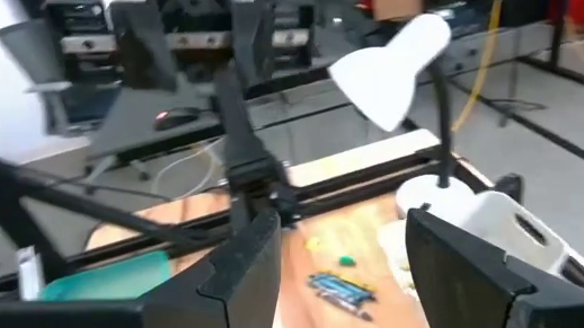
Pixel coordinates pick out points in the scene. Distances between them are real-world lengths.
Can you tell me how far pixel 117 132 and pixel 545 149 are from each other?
7.101ft

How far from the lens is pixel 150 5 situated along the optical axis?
0.24 meters

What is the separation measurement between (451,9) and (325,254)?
6.581 ft

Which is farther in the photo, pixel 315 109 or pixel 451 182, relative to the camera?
pixel 315 109

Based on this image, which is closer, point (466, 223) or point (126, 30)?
point (126, 30)

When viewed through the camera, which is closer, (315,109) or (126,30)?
(126,30)

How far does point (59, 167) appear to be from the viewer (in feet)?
10.49

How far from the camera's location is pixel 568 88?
250.5 cm

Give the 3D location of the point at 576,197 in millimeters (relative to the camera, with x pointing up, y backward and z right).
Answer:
(-162, -1647, 1357)

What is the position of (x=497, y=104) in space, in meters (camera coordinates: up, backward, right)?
(0.428, -2.516, 1.474)

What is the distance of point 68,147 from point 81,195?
3.05 meters

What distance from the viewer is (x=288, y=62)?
0.31m

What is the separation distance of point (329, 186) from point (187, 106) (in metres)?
0.57

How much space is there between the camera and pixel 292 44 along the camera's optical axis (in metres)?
0.30

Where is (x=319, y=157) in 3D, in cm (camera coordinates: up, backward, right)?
(4.6, -248.1, 19.1)

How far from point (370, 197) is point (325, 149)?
6.179ft

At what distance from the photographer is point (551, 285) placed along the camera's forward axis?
0.196ft

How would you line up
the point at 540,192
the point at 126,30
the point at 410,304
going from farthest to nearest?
the point at 540,192, the point at 410,304, the point at 126,30

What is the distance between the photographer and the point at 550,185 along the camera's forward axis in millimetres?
1756

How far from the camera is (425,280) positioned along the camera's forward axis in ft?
0.29

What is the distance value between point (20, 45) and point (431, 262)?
3.01 metres

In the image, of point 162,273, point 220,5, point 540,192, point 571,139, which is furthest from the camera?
point 571,139

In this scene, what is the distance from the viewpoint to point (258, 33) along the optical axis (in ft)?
0.84
